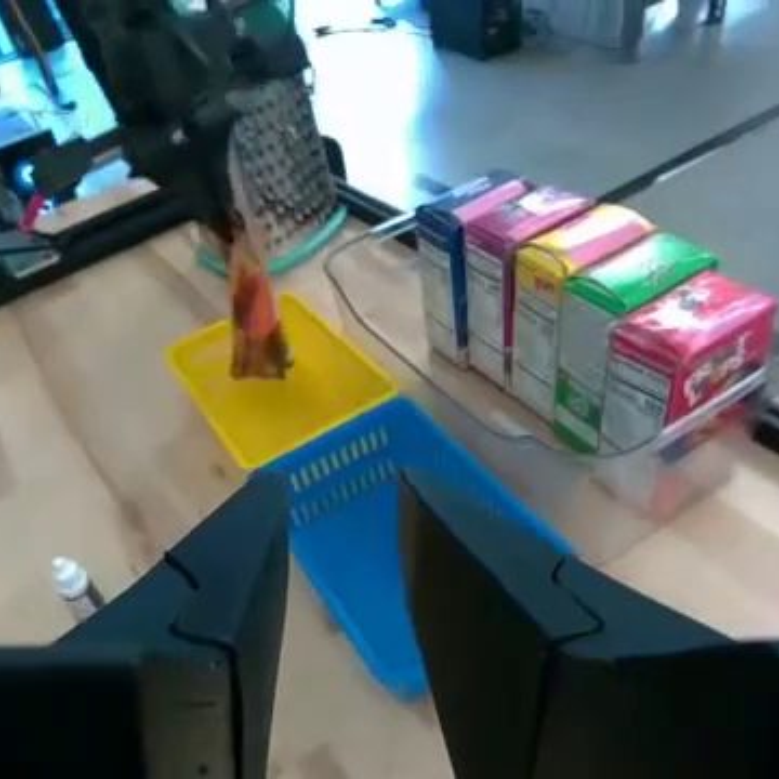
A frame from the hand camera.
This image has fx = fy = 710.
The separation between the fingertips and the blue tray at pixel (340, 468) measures 330 mm.
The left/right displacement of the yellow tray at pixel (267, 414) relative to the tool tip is 29 mm to the left.
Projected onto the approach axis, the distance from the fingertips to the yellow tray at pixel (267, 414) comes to 394 mm.
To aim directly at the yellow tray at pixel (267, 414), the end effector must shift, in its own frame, down.
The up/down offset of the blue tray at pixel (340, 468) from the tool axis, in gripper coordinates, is 144 mm down.
